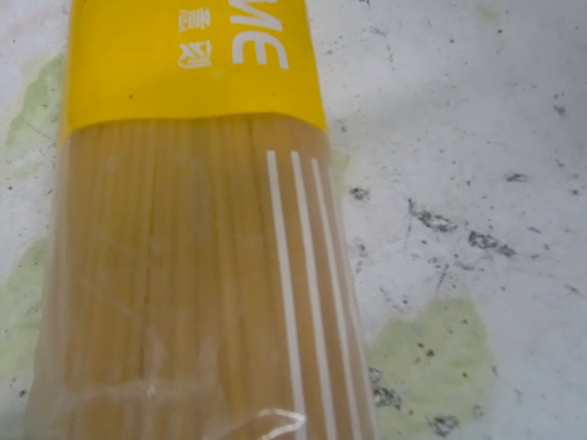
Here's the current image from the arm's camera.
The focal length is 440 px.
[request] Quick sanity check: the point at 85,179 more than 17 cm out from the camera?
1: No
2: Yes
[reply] 1
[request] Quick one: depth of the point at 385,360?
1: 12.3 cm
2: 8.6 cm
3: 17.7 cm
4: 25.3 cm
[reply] 1
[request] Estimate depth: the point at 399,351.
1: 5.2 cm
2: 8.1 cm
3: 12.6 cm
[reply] 3
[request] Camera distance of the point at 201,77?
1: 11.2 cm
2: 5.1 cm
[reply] 1
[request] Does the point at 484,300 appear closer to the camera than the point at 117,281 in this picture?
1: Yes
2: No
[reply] 2
